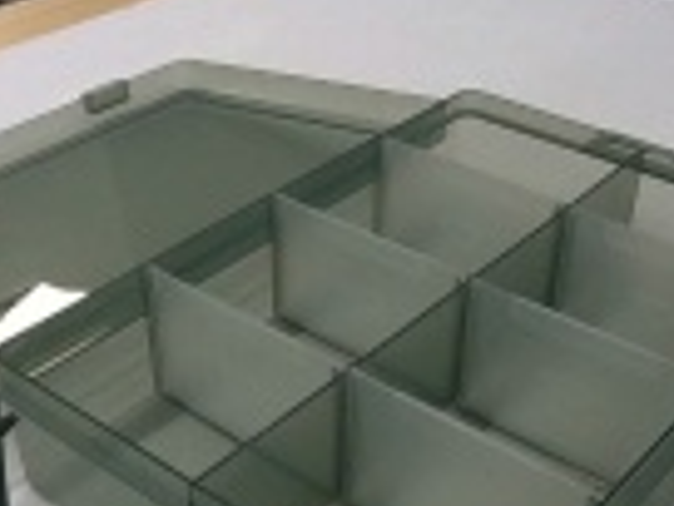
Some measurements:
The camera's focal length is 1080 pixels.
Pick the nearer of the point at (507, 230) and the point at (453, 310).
point at (453, 310)

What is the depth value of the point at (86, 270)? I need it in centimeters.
34.3

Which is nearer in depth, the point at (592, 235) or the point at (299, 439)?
point at (299, 439)

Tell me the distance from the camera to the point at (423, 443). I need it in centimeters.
22.9

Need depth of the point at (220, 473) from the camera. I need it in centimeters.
21.2

